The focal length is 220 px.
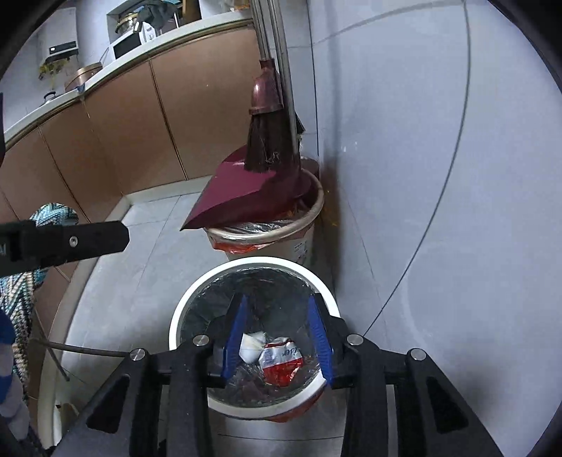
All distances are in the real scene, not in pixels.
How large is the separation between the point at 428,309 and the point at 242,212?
31.8 centimetres

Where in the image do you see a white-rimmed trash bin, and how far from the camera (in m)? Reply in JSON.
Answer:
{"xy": [256, 264], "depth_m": 0.352}

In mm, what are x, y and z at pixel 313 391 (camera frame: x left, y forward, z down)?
(-41, 208, 171)

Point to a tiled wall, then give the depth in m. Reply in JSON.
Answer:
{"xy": [439, 175], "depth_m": 0.108}

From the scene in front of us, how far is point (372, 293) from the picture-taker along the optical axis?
269mm

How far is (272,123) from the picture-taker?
0.909ft

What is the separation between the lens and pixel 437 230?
11.9 cm

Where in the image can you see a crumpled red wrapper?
(281, 362)

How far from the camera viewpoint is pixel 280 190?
0.359m

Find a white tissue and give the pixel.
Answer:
[251,346]

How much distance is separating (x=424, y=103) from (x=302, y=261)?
16.85 inches

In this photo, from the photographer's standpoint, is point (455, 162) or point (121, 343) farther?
point (121, 343)

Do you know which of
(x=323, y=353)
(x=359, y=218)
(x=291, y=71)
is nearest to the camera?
(x=323, y=353)

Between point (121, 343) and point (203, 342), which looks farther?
point (121, 343)

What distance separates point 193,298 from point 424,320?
316mm

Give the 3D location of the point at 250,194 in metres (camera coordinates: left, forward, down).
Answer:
(0.044, 0.344, -0.082)

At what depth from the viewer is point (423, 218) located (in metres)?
0.137

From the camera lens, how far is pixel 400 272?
0.185 metres

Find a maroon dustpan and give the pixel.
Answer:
[253, 189]

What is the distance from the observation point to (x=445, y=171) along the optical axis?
3.94 inches

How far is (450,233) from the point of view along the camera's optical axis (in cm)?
10.5

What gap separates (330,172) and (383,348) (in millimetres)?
407
